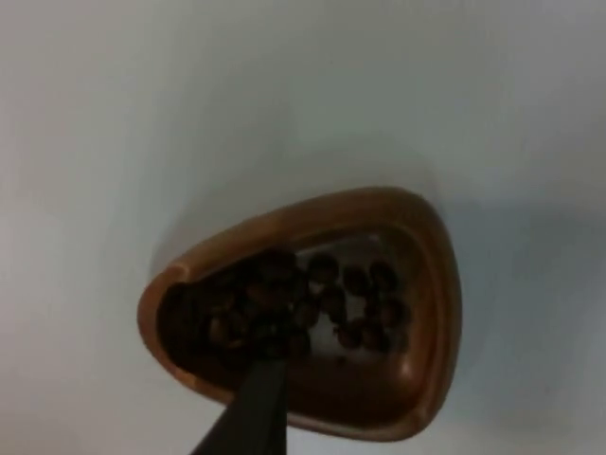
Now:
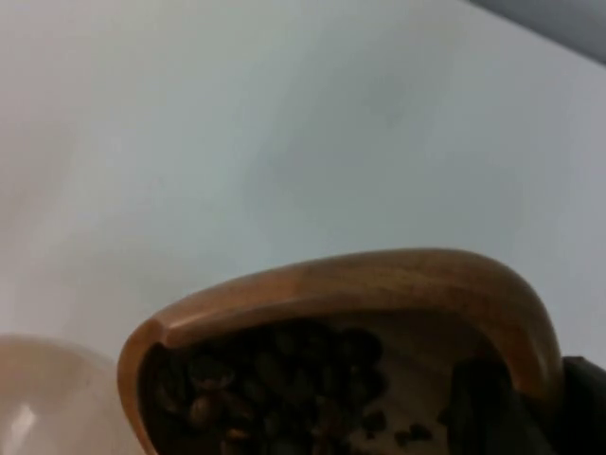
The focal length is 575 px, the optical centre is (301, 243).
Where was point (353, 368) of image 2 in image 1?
moved
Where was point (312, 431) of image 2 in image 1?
moved
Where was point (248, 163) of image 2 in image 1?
[45, 92]
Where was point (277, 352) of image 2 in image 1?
moved
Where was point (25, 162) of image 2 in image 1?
out of view
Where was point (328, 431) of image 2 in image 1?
moved
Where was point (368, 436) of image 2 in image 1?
moved
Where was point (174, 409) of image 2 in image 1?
moved
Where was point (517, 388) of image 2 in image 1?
on the gripper
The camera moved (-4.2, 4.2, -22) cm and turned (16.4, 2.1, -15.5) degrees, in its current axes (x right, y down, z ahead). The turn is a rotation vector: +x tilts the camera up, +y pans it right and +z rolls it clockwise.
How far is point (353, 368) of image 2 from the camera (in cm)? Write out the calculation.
Match in image 1: it moved, so can't triangulate
Depth by eye ≈ 12.8 cm
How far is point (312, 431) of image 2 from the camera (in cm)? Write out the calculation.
Match in image 1: it moved, so can't triangulate
Depth by eye ≈ 13.4 cm
